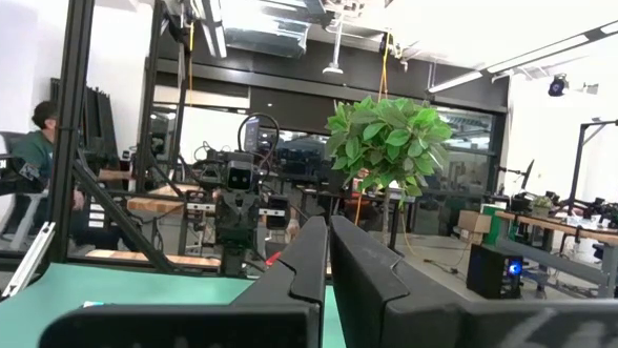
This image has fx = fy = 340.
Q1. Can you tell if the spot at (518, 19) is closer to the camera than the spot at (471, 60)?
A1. Yes.

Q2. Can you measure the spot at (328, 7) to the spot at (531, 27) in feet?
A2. Roughly 8.0 feet.

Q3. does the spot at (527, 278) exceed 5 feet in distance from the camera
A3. Yes.

